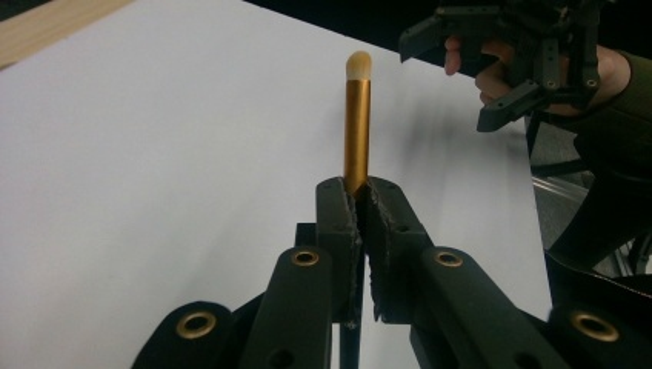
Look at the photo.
distance camera point 140,268
Report lengths in centimeters. Answer: 21.7 cm
Range to the gold metal sleeve at 355,134, in centimeters? Answer: 9.2 cm
I'd like to know which is nearer the camera: point 263,157 or point 375,108. Answer: point 263,157
How far away from the viewer does point 494,206 sit, in centimeters? Answer: 31.3 cm
